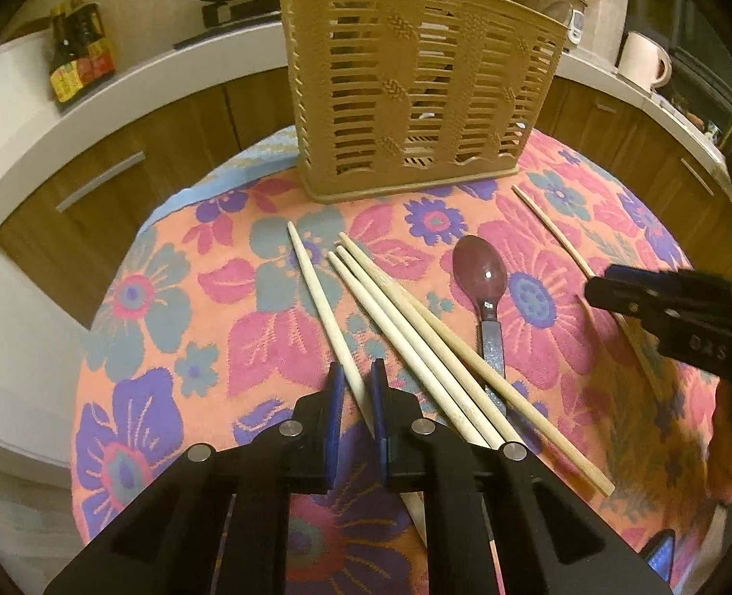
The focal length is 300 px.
Query: For this photo, is the slatted basket located at (406, 99) or the surface at (169, 140) closer to the camera? Tell me briefly.
Result: The slatted basket located at (406, 99), by the look of it.
Query: please estimate depth for the chopsticks located at (406, 335)
Tell me briefly.
Result: 136 mm or so.
Query: Camera distance of the surface at (546, 366)? Tell me briefly.
Result: About 133 mm from the camera.
Query: From the camera, how far is the surface at (572, 460)? Tell me briefly.
Result: Somewhere near 99 mm.
